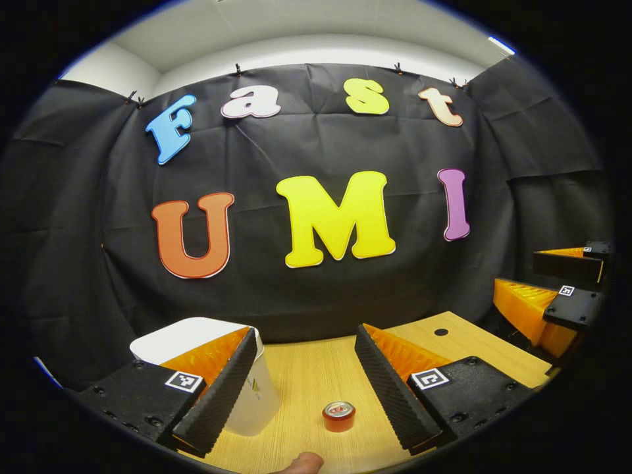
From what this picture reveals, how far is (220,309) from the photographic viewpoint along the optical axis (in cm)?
59.0

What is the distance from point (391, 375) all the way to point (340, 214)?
1.865ft

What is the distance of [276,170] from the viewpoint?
61.9 cm

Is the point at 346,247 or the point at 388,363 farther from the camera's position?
the point at 346,247

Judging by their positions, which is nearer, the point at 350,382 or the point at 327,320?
the point at 350,382

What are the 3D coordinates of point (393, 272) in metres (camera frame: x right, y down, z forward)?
(0.248, 0.129, 0.634)

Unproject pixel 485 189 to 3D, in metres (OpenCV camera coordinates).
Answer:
(0.688, -0.222, 0.628)

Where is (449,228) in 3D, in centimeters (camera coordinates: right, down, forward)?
(46.9, -3.6, 63.5)

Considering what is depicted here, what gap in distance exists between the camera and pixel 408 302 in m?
0.661

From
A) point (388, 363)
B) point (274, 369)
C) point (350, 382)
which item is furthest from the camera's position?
point (274, 369)

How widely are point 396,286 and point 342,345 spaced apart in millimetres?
291

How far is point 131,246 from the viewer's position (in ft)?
1.765

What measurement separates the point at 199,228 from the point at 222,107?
54.9 centimetres

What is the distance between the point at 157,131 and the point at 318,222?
80.2 centimetres

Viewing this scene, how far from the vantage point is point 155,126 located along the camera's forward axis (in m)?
0.579

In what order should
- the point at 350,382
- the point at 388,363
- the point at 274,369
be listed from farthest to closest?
1. the point at 274,369
2. the point at 350,382
3. the point at 388,363

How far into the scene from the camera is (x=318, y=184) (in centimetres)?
62.3

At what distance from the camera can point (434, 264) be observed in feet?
2.128

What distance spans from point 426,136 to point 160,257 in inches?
42.82

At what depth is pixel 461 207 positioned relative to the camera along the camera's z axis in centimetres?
64.0

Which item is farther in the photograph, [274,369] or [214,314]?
[214,314]

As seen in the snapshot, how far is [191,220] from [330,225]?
0.443 meters

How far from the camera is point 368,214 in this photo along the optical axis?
62.9 centimetres
